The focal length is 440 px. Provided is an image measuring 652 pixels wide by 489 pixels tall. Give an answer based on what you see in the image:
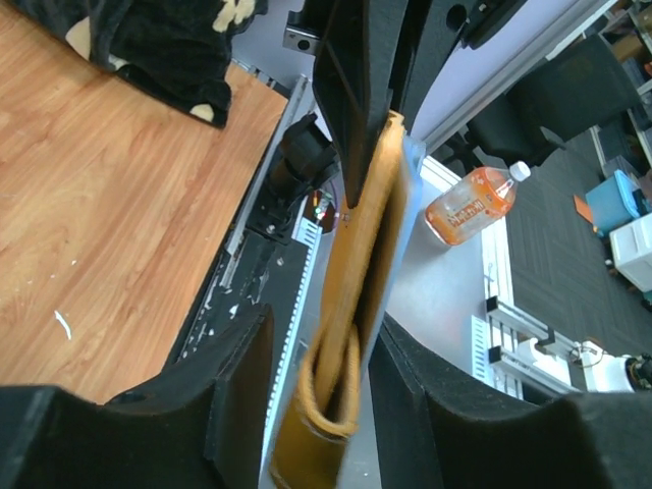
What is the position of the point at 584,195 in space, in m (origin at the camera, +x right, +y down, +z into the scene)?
(2.217, -0.424, 3.809)

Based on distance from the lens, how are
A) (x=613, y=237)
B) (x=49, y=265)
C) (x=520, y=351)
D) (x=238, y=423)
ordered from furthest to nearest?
(x=613, y=237)
(x=520, y=351)
(x=49, y=265)
(x=238, y=423)

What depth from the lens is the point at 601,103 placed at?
2181mm

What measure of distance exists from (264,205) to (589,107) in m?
2.180

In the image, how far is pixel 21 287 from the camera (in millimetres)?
435

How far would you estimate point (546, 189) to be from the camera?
3.409 m

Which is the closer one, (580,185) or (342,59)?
(342,59)

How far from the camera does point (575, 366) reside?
0.902m

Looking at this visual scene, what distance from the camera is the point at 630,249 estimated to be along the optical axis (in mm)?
3224

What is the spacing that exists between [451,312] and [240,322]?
0.730 metres

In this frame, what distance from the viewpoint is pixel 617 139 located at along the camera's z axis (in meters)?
4.419

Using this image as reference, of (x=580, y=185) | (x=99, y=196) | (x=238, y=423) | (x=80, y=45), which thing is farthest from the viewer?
(x=580, y=185)

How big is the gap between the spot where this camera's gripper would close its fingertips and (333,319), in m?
0.051

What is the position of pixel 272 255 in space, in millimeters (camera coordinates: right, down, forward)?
(-77, 15, 629)

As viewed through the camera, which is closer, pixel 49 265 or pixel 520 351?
pixel 49 265

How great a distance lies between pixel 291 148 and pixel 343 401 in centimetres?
52.1

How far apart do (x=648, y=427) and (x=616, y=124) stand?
5469 millimetres

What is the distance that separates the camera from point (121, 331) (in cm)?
46.9

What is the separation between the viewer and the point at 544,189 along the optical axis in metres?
3.392

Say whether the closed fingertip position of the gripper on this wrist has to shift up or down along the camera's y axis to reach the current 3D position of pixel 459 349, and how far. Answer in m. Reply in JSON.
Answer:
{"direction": "down", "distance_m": 0.162}

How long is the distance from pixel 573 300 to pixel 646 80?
3.073 meters

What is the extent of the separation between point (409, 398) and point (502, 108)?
2700 mm

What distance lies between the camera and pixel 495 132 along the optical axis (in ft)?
7.415

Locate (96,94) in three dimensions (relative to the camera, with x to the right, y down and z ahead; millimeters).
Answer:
(-315, -206, 592)

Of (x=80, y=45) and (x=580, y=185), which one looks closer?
(x=80, y=45)

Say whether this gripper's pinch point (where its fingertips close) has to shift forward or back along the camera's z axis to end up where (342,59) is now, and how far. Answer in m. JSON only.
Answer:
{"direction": "forward", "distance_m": 0.047}

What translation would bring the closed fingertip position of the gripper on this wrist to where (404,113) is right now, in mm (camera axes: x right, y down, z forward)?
(35, -72, 26)
